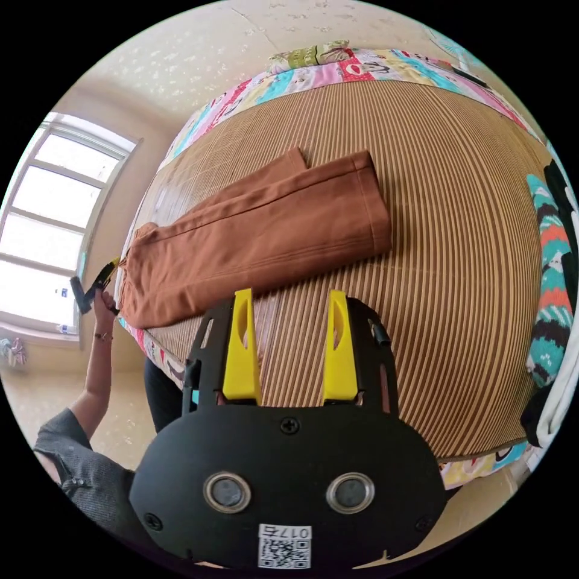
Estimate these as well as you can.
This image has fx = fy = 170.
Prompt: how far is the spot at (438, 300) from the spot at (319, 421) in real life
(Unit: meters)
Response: 0.202 meters

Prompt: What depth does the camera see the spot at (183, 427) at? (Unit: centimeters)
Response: 4.0 centimeters

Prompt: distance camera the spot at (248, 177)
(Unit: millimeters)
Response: 274 millimeters

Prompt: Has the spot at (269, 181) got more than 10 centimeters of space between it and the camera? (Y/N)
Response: Y

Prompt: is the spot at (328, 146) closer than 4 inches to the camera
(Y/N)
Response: N

